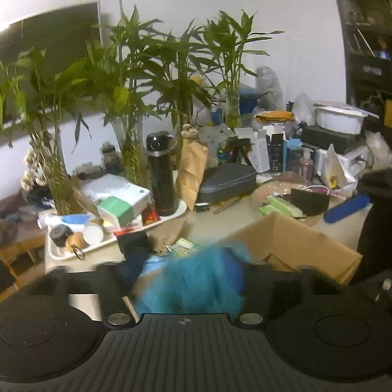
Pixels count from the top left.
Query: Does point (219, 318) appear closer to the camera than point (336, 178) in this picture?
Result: yep
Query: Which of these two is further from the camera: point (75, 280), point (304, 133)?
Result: point (304, 133)
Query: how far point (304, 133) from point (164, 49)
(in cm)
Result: 60.6 cm
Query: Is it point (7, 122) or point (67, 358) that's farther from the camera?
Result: point (7, 122)
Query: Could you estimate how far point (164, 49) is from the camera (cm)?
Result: 61.1 cm
